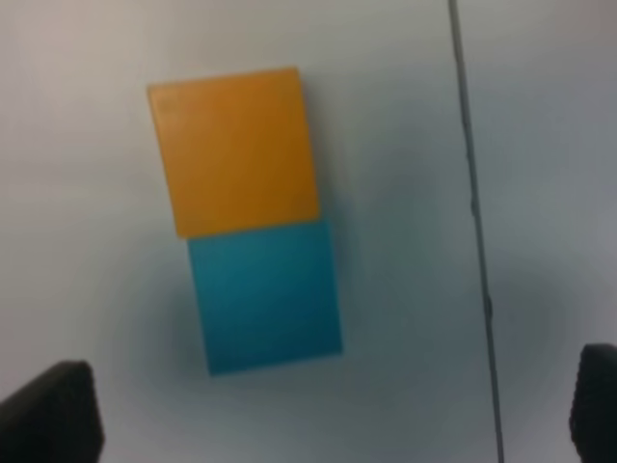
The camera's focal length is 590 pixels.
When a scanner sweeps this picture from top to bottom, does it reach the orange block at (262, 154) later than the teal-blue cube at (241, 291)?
no

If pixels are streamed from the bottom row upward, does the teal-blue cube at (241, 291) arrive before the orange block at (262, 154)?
yes

